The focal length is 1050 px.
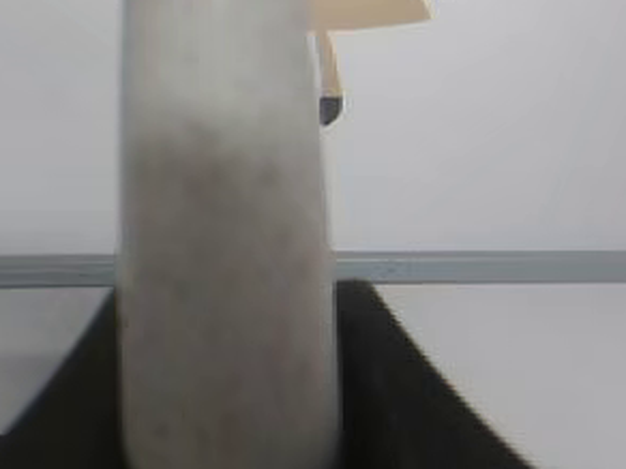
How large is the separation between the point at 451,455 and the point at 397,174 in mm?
168

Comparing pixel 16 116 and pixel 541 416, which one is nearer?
pixel 16 116

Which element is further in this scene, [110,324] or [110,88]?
[110,88]

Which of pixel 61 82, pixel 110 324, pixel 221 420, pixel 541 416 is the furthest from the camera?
pixel 541 416

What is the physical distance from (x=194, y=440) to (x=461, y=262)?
176 millimetres

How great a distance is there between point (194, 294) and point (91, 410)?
0.016 metres

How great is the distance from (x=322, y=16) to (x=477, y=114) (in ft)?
0.141

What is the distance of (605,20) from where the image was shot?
245 millimetres

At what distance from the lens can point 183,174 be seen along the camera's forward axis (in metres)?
0.082

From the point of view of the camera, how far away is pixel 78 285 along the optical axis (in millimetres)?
255

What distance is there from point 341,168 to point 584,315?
0.071m

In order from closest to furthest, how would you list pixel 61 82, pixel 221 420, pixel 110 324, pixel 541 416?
pixel 221 420 → pixel 110 324 → pixel 61 82 → pixel 541 416

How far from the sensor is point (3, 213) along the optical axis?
0.244 meters

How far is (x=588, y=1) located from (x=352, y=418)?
0.174 metres

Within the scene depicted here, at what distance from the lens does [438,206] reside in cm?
25.2

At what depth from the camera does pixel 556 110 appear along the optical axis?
9.80 inches

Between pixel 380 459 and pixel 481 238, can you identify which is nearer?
pixel 380 459

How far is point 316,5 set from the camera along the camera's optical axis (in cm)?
23.9

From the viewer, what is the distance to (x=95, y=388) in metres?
0.094

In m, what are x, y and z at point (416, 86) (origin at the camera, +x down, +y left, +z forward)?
(-0.035, -0.024, 0.245)

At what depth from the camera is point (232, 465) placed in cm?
8.5

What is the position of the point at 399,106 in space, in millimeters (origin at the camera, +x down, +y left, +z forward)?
(-30, -20, 246)

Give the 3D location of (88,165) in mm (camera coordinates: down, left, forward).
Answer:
(-16, 52, 243)
